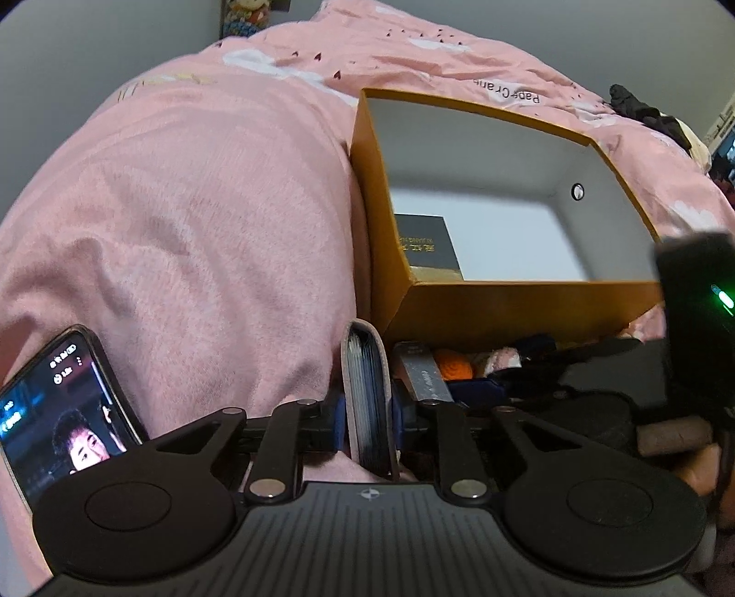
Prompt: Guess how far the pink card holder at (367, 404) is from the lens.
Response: 12.4 centimetres.

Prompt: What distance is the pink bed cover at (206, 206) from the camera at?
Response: 11.8 centimetres.

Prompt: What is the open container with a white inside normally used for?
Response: It is normally used for holding and storing things.

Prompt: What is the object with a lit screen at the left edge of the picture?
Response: A smartphone

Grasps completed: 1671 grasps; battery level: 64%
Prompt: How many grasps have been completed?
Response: 1671 grasps

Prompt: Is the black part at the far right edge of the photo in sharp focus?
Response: No, it looks blurry compared with the middle of the photo.

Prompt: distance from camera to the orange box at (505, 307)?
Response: 20.2 centimetres.

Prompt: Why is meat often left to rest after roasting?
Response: Resting helps the meat keep more of its juices when it is cut.

